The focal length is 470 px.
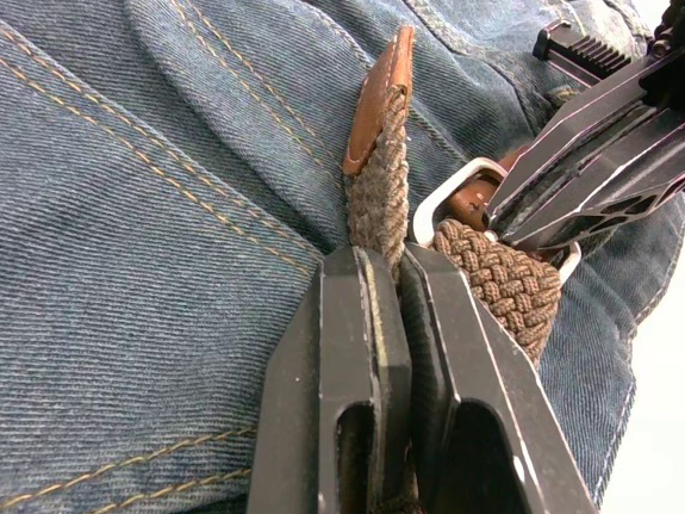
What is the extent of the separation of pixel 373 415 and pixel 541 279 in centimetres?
5.7

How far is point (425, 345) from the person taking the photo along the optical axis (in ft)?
0.209

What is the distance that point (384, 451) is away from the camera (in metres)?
0.063

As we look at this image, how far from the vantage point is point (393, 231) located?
8.4cm

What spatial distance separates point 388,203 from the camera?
8.5cm

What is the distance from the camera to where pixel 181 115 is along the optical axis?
0.341ft

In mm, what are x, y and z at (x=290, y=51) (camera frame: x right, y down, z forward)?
(-14, -54, 123)

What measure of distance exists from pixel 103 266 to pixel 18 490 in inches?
1.47

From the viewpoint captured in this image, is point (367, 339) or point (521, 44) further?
point (521, 44)

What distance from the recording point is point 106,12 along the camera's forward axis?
10.4 centimetres

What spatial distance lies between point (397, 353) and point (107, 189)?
65mm

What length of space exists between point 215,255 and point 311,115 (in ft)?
0.160

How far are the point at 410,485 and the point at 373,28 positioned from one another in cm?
13.5

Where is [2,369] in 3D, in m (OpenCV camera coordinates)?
(-0.053, 0.018, 0.073)

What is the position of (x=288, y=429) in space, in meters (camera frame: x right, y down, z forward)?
(-0.006, 0.020, 0.055)

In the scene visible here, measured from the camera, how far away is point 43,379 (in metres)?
0.075

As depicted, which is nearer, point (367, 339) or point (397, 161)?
point (367, 339)

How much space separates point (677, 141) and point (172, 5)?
0.415 feet

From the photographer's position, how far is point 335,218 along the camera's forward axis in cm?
11.1

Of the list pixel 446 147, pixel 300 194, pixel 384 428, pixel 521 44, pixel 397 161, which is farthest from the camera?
pixel 521 44

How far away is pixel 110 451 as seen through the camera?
2.91 inches

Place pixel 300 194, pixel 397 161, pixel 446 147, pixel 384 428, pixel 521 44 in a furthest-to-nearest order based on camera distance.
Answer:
pixel 521 44 → pixel 446 147 → pixel 300 194 → pixel 397 161 → pixel 384 428
